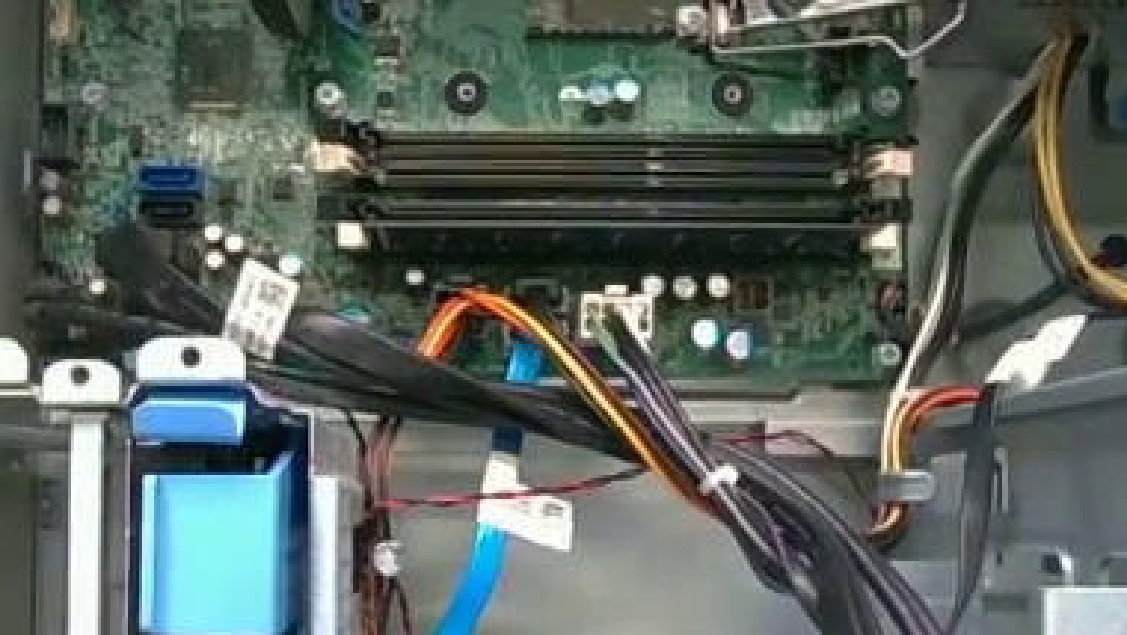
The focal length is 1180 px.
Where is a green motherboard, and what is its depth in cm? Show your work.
Position in the image: (499, 111)
Opposite edges: (45, 72), (906, 72)
Apparent span = 906 - 45 = 861 px
True span ~ 24.3 cm
Distance from the camera = focal length * true span / apparent span = 1180 * 24.3 / 861 = 33.3 cm
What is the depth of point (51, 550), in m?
0.345
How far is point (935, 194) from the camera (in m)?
0.338
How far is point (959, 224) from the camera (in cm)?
32.7
